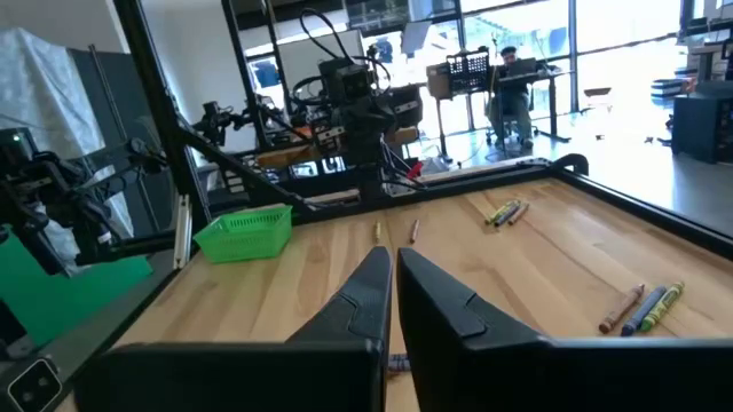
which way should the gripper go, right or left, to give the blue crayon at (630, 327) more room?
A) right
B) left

B

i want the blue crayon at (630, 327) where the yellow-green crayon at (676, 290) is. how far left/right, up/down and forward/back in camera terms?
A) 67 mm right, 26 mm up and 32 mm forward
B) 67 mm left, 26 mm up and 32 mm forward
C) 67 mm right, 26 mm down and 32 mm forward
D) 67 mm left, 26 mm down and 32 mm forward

A

